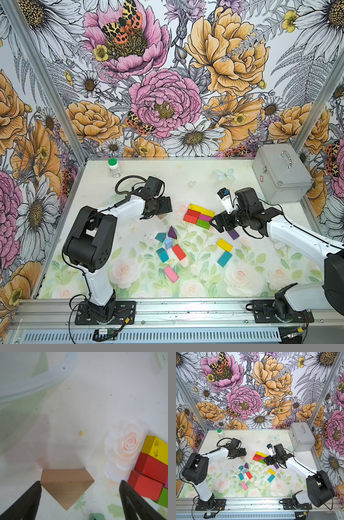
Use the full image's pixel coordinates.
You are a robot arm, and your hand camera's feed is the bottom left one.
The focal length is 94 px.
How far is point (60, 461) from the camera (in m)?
0.122
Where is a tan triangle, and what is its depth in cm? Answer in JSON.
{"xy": [66, 487], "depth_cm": 9.7}
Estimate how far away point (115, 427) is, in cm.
14.5
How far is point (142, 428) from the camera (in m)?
0.162
